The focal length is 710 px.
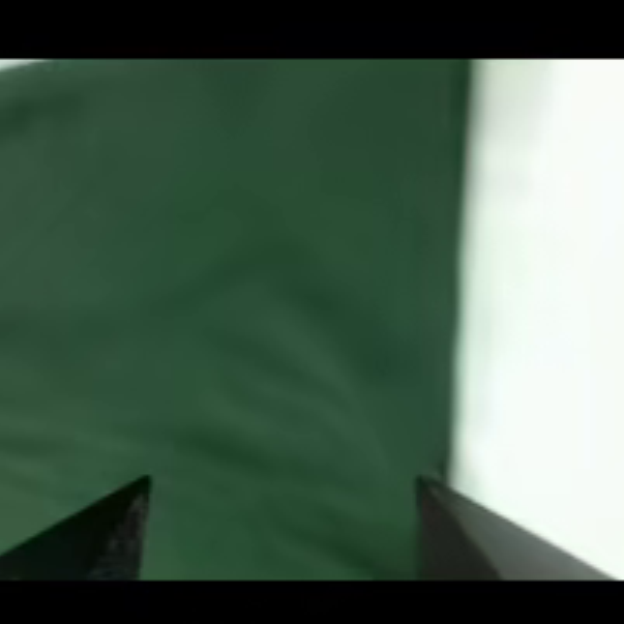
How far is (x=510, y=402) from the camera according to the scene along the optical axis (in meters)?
0.219

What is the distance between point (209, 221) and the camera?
0.240m

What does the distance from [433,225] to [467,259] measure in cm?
1.4

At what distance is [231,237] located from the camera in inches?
9.42

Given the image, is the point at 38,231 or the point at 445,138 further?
the point at 38,231

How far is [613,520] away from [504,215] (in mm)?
102

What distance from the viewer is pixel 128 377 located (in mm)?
290

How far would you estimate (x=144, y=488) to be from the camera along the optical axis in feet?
0.598

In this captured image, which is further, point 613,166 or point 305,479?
point 305,479

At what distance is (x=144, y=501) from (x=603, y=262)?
13.5cm

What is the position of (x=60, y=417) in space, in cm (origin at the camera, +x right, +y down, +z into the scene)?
(-11.6, 4.9, 32.1)

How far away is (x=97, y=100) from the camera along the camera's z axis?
240mm

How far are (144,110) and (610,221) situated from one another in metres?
0.144

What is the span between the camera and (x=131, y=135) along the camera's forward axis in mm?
240

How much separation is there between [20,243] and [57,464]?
0.375 feet

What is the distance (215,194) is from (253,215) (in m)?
0.015

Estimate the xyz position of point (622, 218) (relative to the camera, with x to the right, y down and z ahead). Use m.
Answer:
(0.078, -0.023, 0.185)

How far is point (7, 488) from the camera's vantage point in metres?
0.360

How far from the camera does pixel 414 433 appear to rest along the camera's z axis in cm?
23.9

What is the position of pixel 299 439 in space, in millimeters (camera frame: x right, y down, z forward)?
(-5, 47, 262)
